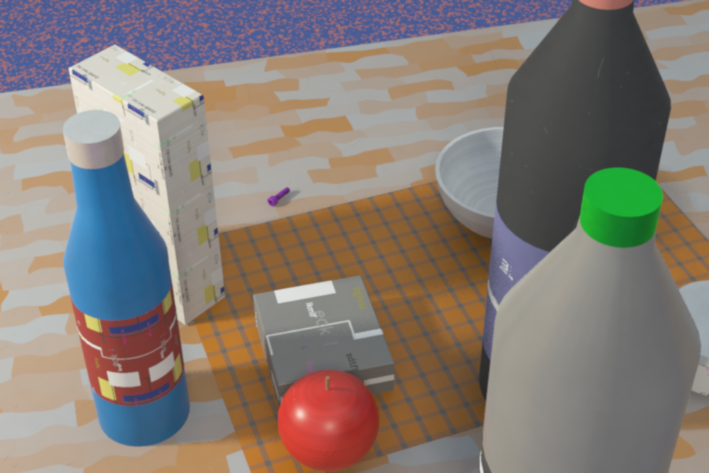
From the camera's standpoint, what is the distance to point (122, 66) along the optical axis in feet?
2.513

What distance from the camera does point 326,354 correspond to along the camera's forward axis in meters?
0.780

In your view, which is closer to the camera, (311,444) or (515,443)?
(515,443)

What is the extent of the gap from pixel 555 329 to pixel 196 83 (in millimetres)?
650

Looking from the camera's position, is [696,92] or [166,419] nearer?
[166,419]

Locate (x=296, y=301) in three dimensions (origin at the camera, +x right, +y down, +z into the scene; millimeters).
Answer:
(-40, 44, 817)

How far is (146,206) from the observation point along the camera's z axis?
78.8 cm

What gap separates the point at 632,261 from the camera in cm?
46.5

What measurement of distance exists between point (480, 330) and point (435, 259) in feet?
0.260

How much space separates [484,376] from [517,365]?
0.939ft

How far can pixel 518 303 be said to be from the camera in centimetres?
50.4

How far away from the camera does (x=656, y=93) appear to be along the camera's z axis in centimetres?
62.0

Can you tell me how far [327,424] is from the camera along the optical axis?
2.319 ft

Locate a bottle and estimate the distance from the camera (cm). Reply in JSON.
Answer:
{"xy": [593, 346], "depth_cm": 47.5}

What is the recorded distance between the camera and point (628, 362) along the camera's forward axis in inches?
18.74

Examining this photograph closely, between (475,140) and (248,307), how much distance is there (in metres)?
0.228

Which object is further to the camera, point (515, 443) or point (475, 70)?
point (475, 70)

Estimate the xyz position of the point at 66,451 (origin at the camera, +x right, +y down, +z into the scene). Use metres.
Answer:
(-0.183, 0.137, 0.757)
